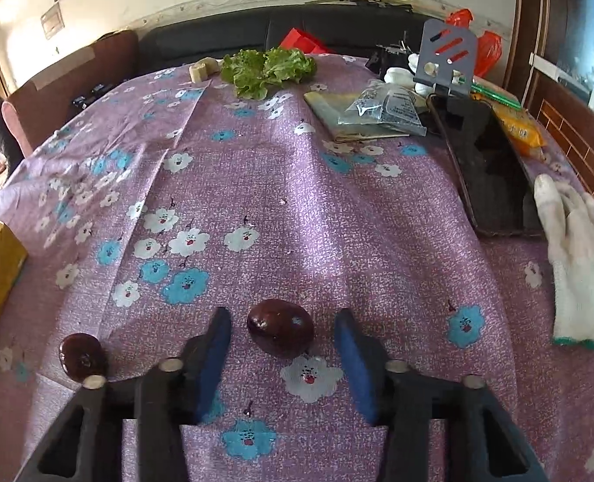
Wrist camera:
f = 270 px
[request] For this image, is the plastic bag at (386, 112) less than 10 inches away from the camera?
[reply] Yes.
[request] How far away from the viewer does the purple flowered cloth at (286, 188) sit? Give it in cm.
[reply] 18.5 centimeters.
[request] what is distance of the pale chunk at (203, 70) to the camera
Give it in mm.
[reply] 361 millimeters.
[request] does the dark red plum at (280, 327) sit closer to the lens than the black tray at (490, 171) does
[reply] Yes.
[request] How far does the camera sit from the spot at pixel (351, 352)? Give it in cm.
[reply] 9.0 centimeters.
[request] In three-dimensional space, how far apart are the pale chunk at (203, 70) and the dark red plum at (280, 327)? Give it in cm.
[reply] 43.6 centimeters.
